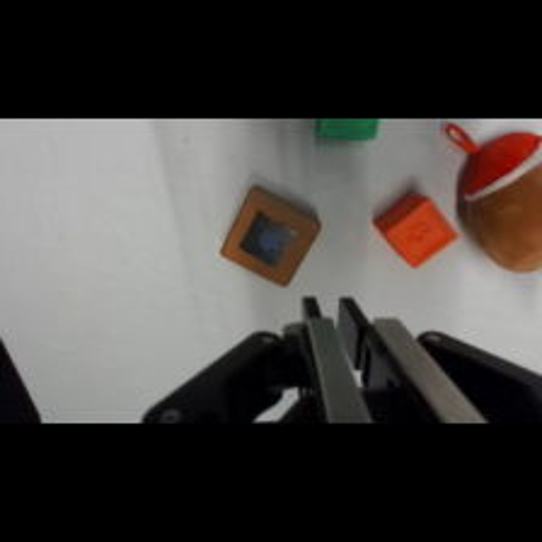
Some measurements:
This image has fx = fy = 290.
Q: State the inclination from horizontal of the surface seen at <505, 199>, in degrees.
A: 47
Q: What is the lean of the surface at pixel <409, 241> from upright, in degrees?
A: 88
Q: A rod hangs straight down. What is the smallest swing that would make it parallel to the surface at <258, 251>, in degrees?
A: 89
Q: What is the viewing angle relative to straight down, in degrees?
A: 20
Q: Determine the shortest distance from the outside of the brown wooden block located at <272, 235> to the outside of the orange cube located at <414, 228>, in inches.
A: 2.5
